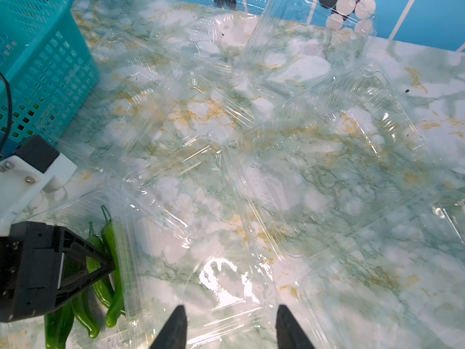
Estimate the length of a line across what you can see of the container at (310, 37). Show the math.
Physical size ≈ 16.8 cm
Opposite edges: (246, 48), (366, 48)
Apparent size = 366 − 246 = 120 px
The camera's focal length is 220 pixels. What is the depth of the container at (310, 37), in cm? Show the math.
Distance = focal length × physical size / apparent size = 220 × 16.8 / 120 = 30.8 cm
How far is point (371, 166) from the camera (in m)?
0.261
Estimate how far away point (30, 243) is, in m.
0.172
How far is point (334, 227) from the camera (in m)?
0.248
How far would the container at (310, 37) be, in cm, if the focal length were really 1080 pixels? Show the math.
Distance = focal length × physical size / apparent size = 1080 × 16.8 / 120 = 151.2 cm
